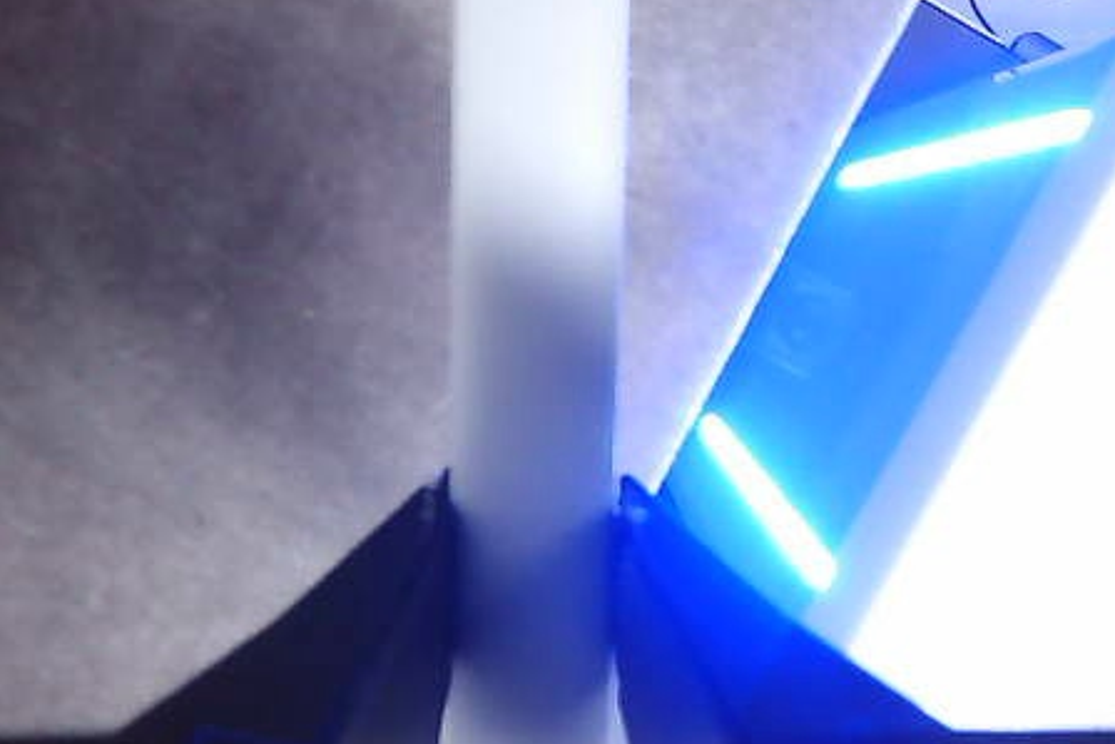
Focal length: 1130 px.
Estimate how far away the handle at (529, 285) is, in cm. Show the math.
True span ≈ 1.7 cm
Opposite edges: (454, 284), (619, 287)
Span in pixels = √((619 − 454)² + (287 − 284)²) = 165 px
Distance from the camera = focal length × true span ÷ span in pixels = 1130 × 1.7 ÷ 165 = 11.6 cm
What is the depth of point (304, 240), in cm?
20.3
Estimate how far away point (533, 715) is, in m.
0.12
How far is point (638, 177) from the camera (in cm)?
20.9
